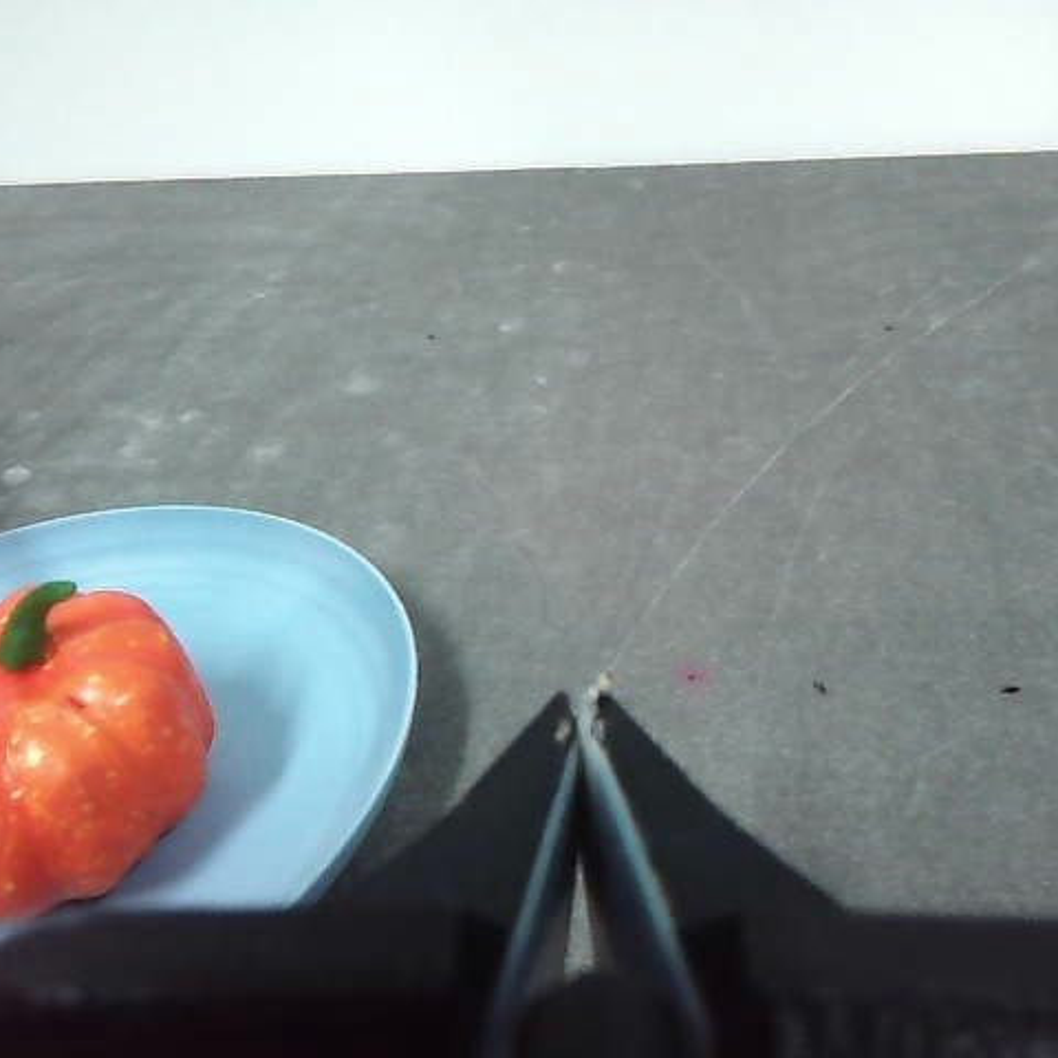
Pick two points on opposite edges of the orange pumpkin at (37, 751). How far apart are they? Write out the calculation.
True size ≈ 7.1 cm
Endpoints: (37, 589), (37, 911)
Apparent size = 911 - 589 = 322 px
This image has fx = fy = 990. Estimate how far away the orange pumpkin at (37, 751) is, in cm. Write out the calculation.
Distance from the camera = focal length * true size / apparent size = 990 * 7.1 / 322 = 21.8 cm
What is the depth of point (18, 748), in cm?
21.4
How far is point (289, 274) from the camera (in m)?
0.581
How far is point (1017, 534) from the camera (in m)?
0.340
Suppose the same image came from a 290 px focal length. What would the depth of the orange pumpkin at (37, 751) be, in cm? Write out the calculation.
Distance from the camera = focal length * true size / apparent size = 290 * 7.1 / 322 = 6.4 cm
